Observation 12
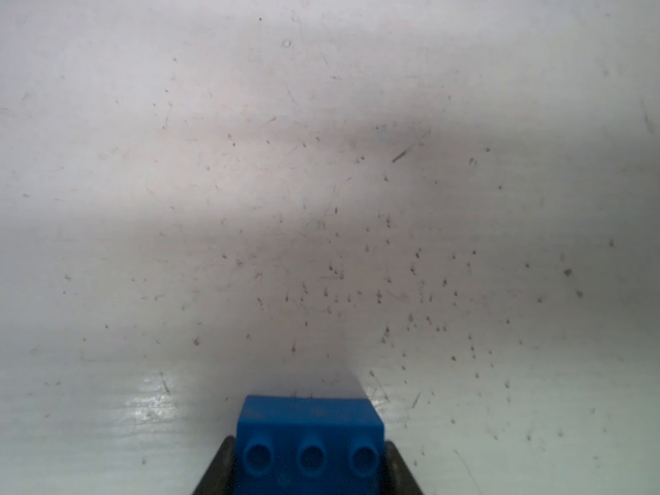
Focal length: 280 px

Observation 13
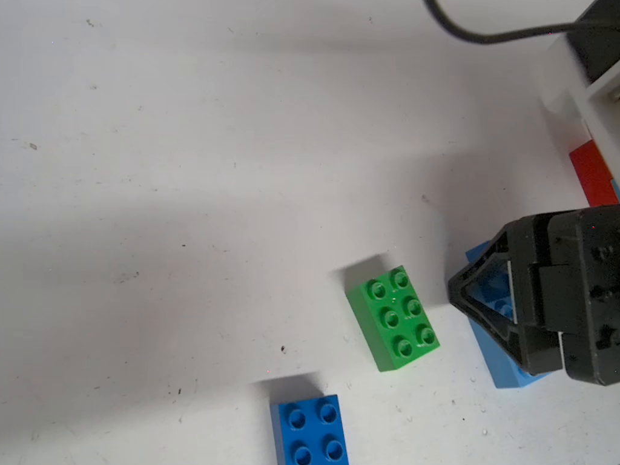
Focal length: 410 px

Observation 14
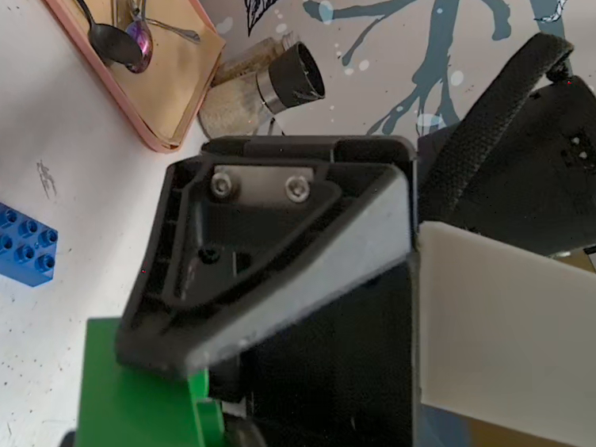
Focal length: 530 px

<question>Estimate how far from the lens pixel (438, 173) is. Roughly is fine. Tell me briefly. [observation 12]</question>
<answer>126 mm or so.</answer>
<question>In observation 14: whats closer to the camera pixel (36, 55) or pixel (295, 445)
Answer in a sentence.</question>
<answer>Pixel (295, 445) is nearer the lens.</answer>
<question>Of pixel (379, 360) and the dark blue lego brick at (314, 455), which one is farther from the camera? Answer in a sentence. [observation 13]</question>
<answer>Pixel (379, 360), it's more distant.</answer>
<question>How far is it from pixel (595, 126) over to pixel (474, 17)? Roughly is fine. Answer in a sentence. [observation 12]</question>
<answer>It comes to 75 mm.</answer>
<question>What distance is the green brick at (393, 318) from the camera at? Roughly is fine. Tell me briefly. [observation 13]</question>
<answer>Close to 228 mm.</answer>
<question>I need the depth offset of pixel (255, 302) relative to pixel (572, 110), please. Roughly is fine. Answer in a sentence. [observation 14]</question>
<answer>That's about -113 mm.</answer>
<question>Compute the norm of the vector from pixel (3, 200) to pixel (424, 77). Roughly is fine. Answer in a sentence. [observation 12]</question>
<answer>My estimate is 180 mm.</answer>
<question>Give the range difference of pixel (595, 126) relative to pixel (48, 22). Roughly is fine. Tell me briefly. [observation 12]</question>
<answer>Looks like 34 mm.</answer>
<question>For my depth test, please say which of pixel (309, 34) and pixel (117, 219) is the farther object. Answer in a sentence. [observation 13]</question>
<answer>I think pixel (309, 34).</answer>
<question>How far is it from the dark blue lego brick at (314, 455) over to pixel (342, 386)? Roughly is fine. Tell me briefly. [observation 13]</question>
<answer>~44 mm</answer>
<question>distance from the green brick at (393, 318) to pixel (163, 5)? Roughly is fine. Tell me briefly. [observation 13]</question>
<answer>Around 238 mm, point to point.</answer>
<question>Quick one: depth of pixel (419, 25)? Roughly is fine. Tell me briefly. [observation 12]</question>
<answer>Approximately 132 mm.</answer>
